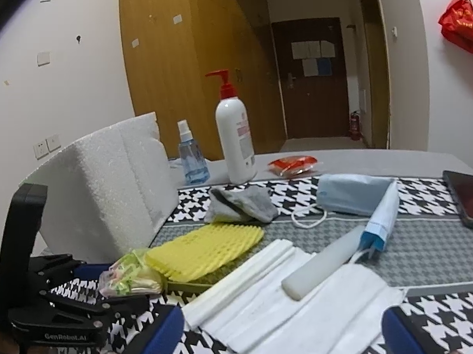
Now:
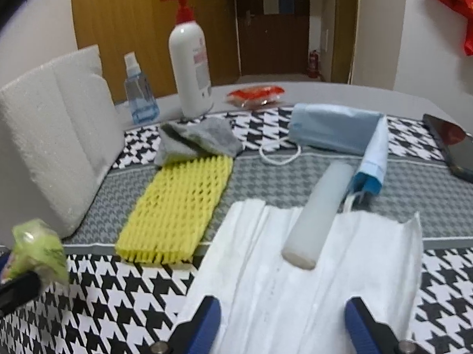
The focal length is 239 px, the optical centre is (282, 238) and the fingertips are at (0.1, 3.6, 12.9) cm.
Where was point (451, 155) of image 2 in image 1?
[463, 207]
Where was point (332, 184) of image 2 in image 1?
[346, 244]
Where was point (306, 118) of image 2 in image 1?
[330, 187]
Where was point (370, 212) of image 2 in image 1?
[369, 266]
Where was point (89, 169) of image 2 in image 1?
[148, 219]
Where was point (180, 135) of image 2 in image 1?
[226, 199]
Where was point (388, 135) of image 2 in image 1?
[400, 197]
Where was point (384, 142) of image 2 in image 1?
[391, 204]
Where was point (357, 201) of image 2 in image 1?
[366, 257]
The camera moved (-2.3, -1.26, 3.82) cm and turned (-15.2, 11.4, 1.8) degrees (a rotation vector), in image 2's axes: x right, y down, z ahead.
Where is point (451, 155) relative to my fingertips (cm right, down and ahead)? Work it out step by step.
In image 1: (463, 207)
Lens distortion: large, but it has little effect on this depth
With the camera's turn undone = (463, 207) rotated by (15.2, -11.4, -1.8) degrees = (405, 142)
Disparity in x = 405 − 451 = -46 px
Pixels from centre = 405 − 282 = 123 px
Depth = (focal length × move right − pixels from centre × move ahead) / disparity = (239 × (-2.3) − 123 × 3.82) / (-46) = (-549.7 − 469.86) / (-46) = -1019.56 / (-46) = 22.2 cm
Right of the camera ≈ 20.4 cm
Down from the camera ≈ -10.1 cm
Offset = (right, down, depth) − fingertips = (20.4, -10.1, 22.2) − (0.1, 3.6, 12.9) = (20.3, -13.7, 9.3) cm
Would closing now pinch that exact spot? no
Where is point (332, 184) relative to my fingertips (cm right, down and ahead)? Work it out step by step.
In image 1: (346, 244)
Lens distortion: small
With the camera's turn undone = (346, 244) rotated by (15.2, -11.4, -1.8) degrees = (297, 179)
Disparity in x = 297 − 332 = -35 px
Pixels from centre = 297 − 282 = 15 px
Depth = (focal length × move right − pixels from centre × move ahead) / disparity = (239 × (-2.3) − 15 × 3.82) / (-35) = (-549.7 − 57.3) / (-35) = -607 / (-35) = 17.3 cm
Right of the camera = (x − centre x) × depth / focal length = (332 − 282) × 17.3 / 239 = 3.6 cm
Down from the camera = (y − centre y) × depth / focal length = (184 − 238) × 17.3 / 239 = -3.9 cm
Offset = (right, down, depth) − fingertips = (3.6, -3.9, 17.3) − (0.1, 3.6, 12.9) = (3.5, -7.5, 4.4) cm
Would closing now pinch that exact spot? no
